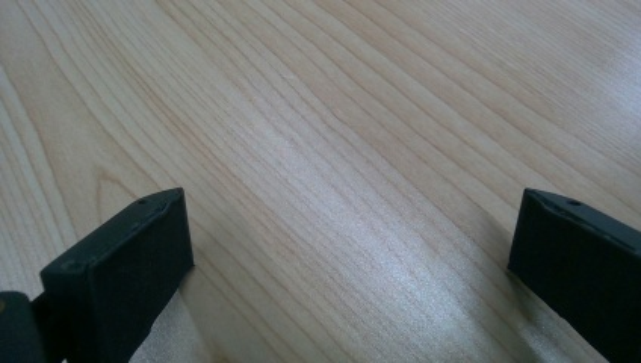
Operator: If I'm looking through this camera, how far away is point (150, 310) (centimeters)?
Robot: Approx. 6.9 centimeters
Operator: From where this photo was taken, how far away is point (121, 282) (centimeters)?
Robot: Approx. 6.0 centimeters
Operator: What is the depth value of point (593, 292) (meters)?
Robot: Approx. 0.064 meters
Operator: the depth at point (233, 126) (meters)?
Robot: Approx. 0.117 meters
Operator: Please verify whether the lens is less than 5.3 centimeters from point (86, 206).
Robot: No
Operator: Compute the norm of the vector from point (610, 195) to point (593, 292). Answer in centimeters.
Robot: Approx. 6.0 centimeters
